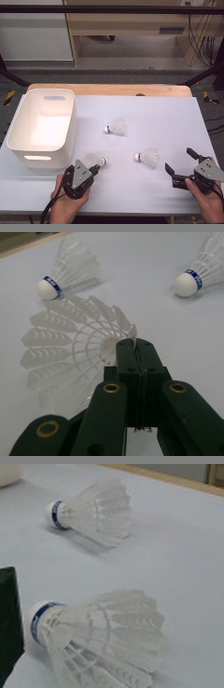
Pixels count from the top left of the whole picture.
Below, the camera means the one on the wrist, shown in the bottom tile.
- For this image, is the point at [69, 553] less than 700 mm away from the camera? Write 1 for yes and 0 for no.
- 1
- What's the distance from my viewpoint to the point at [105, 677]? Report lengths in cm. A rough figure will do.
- 20 cm.
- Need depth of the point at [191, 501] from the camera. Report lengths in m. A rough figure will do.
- 0.43 m.
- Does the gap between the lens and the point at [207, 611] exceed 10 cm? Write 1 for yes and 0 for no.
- 1
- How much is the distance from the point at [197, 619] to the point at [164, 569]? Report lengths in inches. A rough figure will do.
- 3 in.
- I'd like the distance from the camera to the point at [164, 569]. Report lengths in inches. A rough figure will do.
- 12 in.
